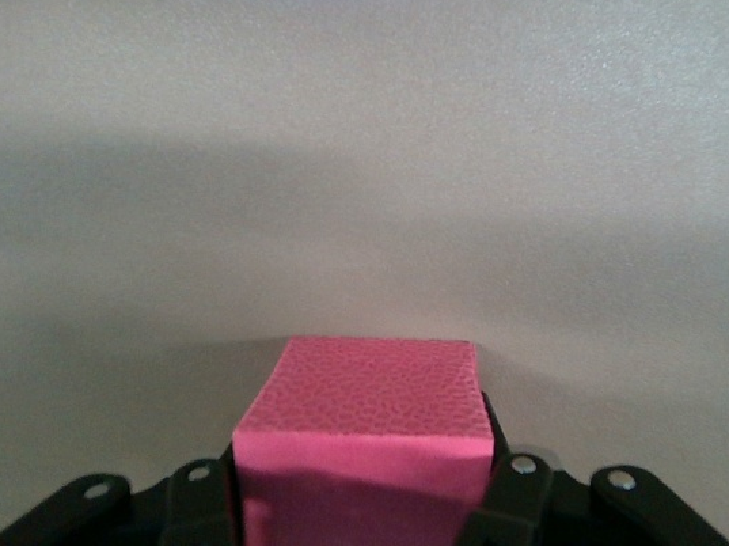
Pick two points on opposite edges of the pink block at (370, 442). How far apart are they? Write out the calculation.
Real size ~ 5.5 cm
Opposite edges: (234, 442), (492, 442)
Apparent size = 492 - 234 = 258 px
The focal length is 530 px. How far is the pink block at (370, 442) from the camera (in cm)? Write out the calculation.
Depth = focal length * real size / apparent size = 530 * 5.5 / 258 = 11.3 cm
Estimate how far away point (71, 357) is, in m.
0.17
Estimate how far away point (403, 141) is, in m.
0.16
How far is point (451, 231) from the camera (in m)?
0.17
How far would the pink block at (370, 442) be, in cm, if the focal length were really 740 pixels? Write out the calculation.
Depth = focal length * real size / apparent size = 740 * 5.5 / 258 = 15.8 cm
